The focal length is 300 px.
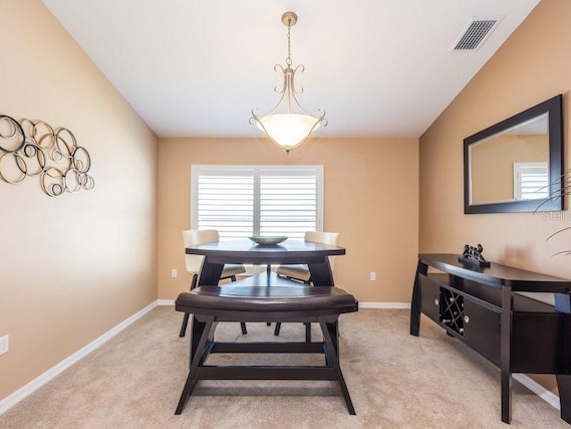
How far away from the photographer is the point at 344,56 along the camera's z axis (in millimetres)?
2582

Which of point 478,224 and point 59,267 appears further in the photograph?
point 478,224

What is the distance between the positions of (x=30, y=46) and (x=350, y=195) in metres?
3.33

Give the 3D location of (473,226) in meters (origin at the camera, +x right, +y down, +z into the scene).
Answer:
(1.73, 0.11, 2.81)

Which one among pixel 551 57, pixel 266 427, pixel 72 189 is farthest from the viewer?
pixel 72 189

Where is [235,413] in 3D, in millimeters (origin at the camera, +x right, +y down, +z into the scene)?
(-293, 1154, 1755)

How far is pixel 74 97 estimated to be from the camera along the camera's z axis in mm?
2376

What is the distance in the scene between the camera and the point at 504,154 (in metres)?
2.42

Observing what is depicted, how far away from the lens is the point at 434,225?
11.6ft

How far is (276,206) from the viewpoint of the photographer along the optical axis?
3956mm

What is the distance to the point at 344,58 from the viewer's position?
2.61 meters

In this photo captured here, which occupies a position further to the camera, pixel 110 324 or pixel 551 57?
pixel 110 324

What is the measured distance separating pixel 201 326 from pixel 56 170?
5.05 ft

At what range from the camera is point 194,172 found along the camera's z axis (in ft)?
13.0

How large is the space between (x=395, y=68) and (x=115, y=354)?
11.3 ft

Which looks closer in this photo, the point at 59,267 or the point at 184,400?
the point at 184,400

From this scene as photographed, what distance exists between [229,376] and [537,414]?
71.9 inches

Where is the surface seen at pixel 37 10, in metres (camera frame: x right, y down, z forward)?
(-1.69, -1.39, 2.04)

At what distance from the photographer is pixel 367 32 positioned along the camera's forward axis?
2336 mm

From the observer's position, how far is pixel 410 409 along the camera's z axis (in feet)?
5.97

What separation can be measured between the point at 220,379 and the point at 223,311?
0.44 m

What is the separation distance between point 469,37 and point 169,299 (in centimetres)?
415

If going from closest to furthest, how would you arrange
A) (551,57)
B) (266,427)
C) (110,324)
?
(266,427), (551,57), (110,324)
